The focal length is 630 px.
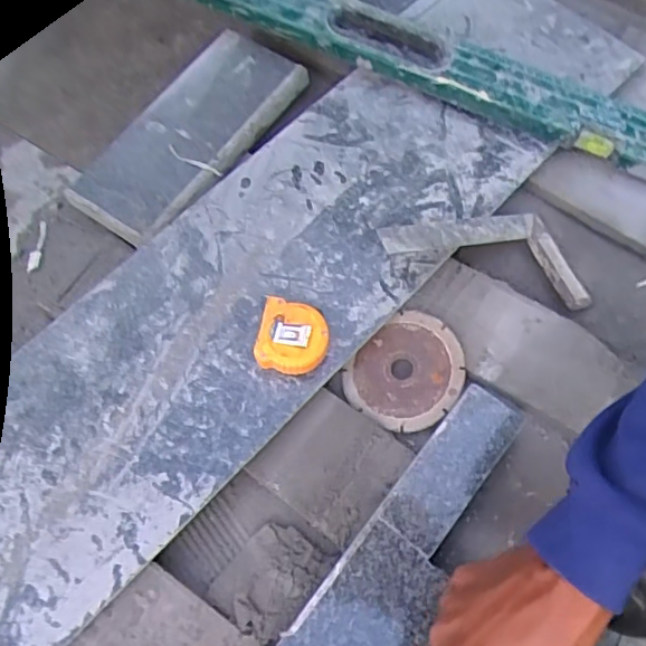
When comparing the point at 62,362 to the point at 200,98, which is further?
the point at 200,98

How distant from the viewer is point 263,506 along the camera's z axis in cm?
52.9

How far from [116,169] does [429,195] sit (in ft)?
0.982

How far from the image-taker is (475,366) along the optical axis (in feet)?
1.815

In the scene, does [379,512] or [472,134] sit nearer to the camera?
[379,512]

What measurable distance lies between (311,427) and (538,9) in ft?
1.708

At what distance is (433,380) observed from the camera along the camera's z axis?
54.7cm

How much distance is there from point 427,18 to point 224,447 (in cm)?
47.8

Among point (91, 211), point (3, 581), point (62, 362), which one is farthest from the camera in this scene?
point (91, 211)

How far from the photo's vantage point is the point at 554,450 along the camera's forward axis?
1.818ft

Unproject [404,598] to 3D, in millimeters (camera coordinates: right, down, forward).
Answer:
(60, 203, 468)

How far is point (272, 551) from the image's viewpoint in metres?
0.507

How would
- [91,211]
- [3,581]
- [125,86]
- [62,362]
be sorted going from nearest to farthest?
[3,581], [62,362], [91,211], [125,86]

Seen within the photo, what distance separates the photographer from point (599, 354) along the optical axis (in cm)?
56.4

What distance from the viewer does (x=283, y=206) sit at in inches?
23.16

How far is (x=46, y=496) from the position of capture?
49.6 centimetres

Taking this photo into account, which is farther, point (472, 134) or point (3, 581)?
point (472, 134)

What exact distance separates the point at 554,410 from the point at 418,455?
129 millimetres

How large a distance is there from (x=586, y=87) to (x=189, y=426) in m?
0.506

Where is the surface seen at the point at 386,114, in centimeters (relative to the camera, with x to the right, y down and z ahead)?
(6.2, -20.6, 62.7)

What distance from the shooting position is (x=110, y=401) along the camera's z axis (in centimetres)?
52.3

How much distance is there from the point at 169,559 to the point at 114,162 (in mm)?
366

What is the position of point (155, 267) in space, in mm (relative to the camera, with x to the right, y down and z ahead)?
(-150, -50, 568)
